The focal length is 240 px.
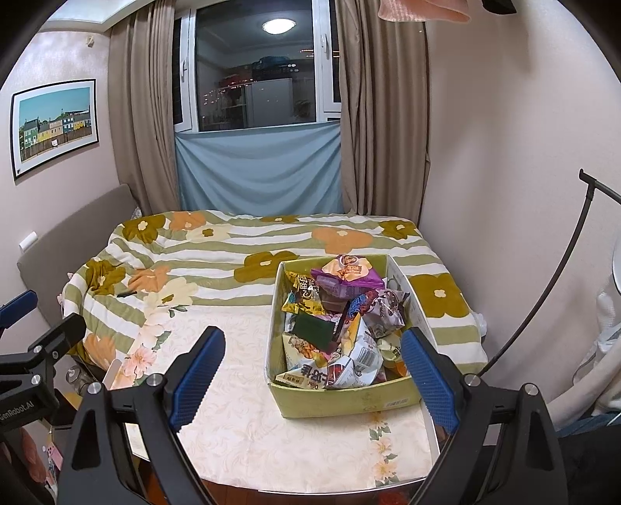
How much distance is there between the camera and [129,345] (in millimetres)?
681

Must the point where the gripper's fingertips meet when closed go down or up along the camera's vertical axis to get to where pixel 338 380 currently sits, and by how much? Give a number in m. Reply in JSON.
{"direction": "down", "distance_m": 0.104}

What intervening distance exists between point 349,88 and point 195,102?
106.7 cm

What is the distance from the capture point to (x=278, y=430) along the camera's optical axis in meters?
0.328

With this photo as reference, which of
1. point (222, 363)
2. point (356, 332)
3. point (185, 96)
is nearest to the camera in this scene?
point (356, 332)

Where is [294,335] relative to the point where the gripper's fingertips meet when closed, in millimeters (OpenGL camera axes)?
(-32, -92, -298)

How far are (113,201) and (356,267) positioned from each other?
1702 mm

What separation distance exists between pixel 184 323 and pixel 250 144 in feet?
4.453

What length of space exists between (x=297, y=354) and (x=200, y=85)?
71.82 inches

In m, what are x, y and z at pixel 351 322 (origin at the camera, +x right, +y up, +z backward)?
(0.061, -0.087, -0.358)

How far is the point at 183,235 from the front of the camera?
1239mm

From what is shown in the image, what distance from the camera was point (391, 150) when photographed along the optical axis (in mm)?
1377

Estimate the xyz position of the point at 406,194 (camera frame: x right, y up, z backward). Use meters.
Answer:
(0.647, 0.486, -1.484)

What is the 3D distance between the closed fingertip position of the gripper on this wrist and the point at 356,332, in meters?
0.197

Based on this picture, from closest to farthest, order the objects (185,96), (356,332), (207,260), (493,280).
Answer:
(356,332), (493,280), (207,260), (185,96)

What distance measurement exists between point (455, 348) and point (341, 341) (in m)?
0.540

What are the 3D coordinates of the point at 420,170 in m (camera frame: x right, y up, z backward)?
(0.695, 0.611, -1.328)

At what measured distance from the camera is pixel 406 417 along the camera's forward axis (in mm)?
328

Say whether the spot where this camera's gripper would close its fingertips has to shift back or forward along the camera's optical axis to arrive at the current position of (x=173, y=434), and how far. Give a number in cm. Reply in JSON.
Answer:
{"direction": "back", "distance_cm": 7.8}

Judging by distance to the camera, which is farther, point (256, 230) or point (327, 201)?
point (327, 201)

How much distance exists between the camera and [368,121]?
47.19 inches

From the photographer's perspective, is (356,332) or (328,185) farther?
(328,185)

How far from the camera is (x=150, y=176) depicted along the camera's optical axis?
1.312 meters

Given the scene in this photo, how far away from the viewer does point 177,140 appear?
4.507ft

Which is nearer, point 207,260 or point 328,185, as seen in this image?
point 207,260

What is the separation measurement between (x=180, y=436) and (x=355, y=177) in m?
1.497

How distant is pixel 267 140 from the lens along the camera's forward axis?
145.1cm
